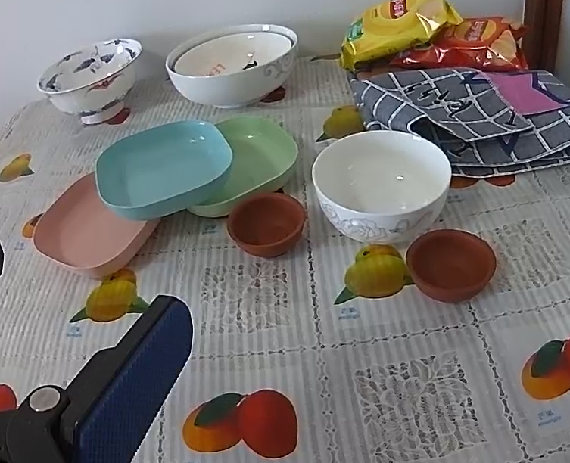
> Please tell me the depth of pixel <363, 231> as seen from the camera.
About 379 millimeters.
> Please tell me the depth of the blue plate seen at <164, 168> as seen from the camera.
About 496 millimeters.
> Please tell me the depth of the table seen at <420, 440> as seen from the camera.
About 283 millimeters.
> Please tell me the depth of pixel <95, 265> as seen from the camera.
About 411 millimeters.
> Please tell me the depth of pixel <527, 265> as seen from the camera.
About 365 millimeters.
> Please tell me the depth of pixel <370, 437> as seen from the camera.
About 292 millimeters.
